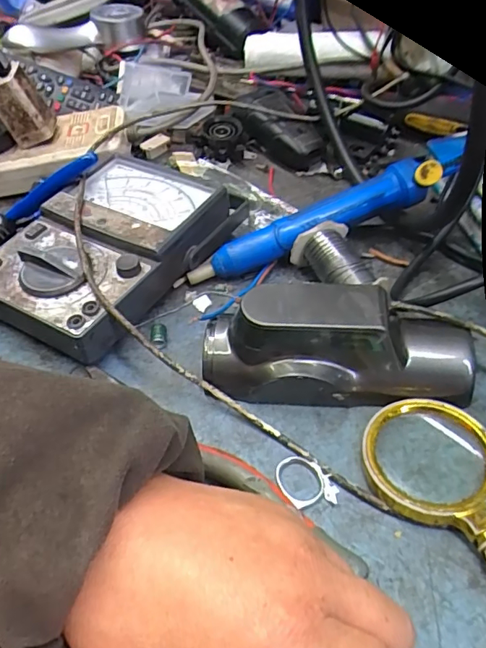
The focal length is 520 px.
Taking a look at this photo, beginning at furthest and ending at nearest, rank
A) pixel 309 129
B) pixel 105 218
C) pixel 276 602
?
pixel 309 129 → pixel 105 218 → pixel 276 602

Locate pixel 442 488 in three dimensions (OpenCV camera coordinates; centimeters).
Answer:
(10.4, 8.6, 26.9)

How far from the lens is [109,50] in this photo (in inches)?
22.10

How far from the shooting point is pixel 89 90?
1.651 feet

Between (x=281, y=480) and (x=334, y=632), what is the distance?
0.109 meters

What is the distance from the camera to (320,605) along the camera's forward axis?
175 mm

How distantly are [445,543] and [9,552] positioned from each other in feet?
0.643

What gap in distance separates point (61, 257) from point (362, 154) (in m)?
0.281

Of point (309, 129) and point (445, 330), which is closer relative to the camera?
point (445, 330)

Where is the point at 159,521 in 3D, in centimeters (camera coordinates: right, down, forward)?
(-3.1, 7.3, 19.1)

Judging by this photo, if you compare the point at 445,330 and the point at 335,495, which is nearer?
the point at 335,495

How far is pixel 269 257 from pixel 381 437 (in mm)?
156

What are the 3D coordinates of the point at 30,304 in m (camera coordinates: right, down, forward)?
(-0.134, -0.012, 0.326)

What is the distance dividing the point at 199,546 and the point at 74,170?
31.0 cm

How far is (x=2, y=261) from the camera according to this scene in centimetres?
35.3

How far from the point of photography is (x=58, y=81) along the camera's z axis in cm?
49.8

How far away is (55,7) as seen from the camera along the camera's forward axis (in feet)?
2.157

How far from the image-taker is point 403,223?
1.245 feet

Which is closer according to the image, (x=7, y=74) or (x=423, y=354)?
(x=423, y=354)

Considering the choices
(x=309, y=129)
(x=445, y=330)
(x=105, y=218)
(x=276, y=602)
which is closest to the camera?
(x=276, y=602)

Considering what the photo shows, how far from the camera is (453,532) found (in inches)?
9.98

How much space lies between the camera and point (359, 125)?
46.5cm

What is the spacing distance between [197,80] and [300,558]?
48.8 cm
